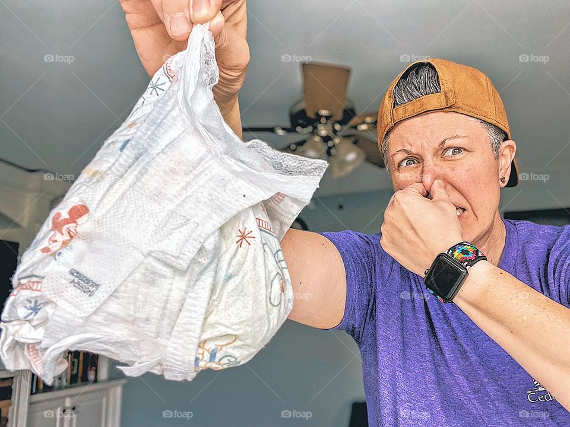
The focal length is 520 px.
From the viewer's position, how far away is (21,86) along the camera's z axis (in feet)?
9.56

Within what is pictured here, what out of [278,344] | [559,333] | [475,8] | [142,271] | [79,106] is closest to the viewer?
[142,271]

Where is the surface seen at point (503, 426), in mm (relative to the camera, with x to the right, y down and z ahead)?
(382, 372, 901)

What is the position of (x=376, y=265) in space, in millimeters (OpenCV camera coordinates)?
(190, 109, 1068)

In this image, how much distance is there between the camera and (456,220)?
2.99ft

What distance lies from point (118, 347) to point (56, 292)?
11 cm

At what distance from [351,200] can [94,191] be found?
394cm

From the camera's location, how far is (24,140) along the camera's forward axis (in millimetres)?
3270

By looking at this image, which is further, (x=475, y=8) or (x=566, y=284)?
(x=475, y=8)

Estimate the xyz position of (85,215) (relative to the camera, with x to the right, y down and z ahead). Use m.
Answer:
(-0.23, 0.00, 0.59)

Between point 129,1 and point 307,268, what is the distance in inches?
20.8

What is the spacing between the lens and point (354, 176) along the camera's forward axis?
4.15 m

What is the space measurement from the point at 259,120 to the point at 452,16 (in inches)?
57.1

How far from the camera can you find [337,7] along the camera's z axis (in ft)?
8.46

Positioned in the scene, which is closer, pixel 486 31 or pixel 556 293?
pixel 556 293

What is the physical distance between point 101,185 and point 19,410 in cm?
325

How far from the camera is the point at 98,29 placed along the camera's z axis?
265 cm

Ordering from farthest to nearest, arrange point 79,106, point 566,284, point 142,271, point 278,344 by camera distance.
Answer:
point 278,344, point 79,106, point 566,284, point 142,271

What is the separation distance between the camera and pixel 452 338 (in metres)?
0.98

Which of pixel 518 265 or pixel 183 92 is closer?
pixel 183 92

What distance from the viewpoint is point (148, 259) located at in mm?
597

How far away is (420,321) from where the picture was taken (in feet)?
3.31

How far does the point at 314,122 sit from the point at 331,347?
212 cm
